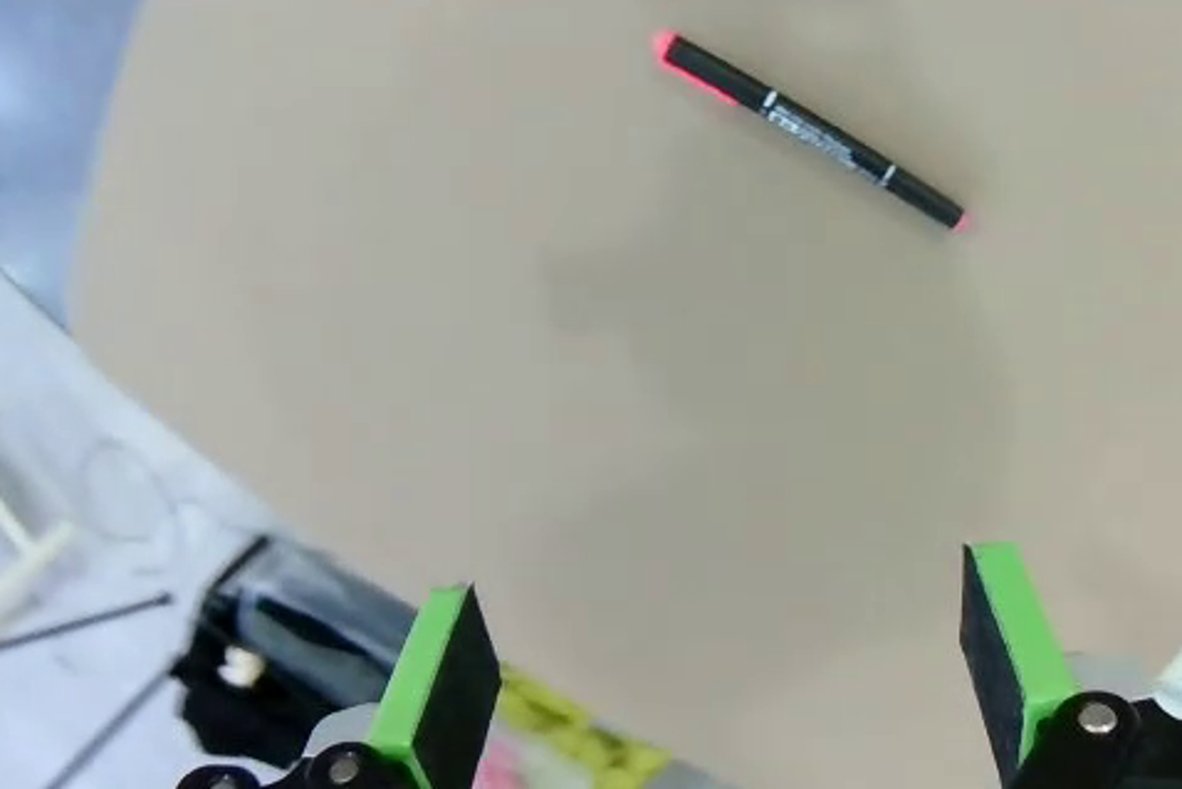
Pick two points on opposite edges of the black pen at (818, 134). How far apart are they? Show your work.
Real size ≈ 13.4 cm
Opposite edges: (657, 41), (967, 221)
Size in pixels = √((967 − 657)² + (221 − 41)²) = 358 px
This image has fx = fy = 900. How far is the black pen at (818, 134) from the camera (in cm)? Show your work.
Distance = focal length × real size / size in pixels = 900 × 13.4 / 358 = 33.7 cm
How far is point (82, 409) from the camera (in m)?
1.63
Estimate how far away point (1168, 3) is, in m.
0.29
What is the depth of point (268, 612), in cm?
145.8
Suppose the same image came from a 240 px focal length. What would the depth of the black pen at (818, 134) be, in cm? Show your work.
Distance = focal length × real size / size in pixels = 240 × 13.4 / 358 = 9.0 cm
